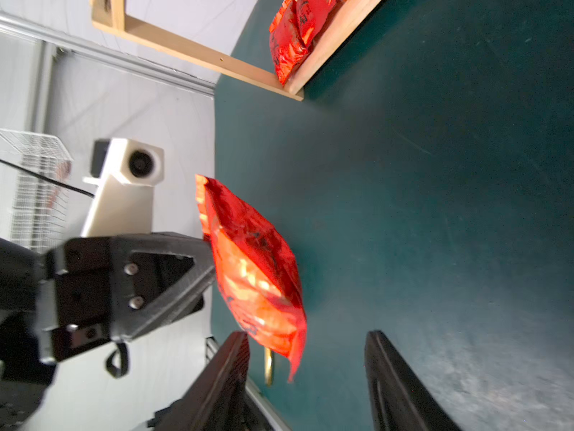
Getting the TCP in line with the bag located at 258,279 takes 2.0 cm left and 0.6 cm up.
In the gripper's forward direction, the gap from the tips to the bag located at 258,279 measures 3.0 cm.
